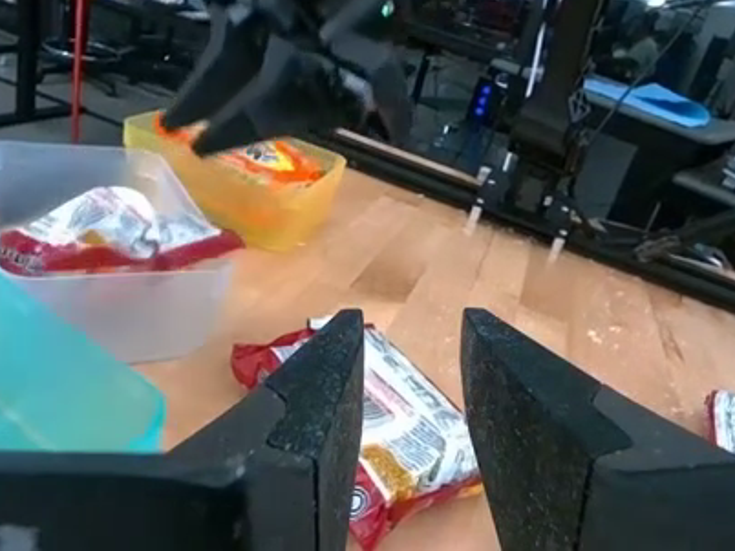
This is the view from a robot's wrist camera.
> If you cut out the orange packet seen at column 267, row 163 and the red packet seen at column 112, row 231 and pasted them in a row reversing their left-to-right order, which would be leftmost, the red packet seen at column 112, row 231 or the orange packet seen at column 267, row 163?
the orange packet
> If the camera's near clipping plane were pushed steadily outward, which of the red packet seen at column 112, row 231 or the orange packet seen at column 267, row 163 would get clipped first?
the red packet
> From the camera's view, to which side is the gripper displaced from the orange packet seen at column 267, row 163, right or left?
right
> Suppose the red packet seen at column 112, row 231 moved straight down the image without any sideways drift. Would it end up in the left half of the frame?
yes
